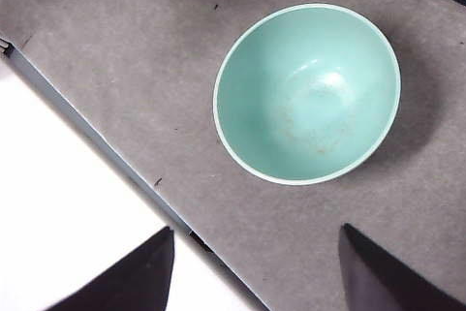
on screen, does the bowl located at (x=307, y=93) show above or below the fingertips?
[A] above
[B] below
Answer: [A]
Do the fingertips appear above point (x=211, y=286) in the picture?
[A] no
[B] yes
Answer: [B]
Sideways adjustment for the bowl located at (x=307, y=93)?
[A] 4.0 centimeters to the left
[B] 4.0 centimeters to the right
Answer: [B]
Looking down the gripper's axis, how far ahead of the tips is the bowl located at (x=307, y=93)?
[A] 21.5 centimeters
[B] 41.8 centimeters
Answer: [A]
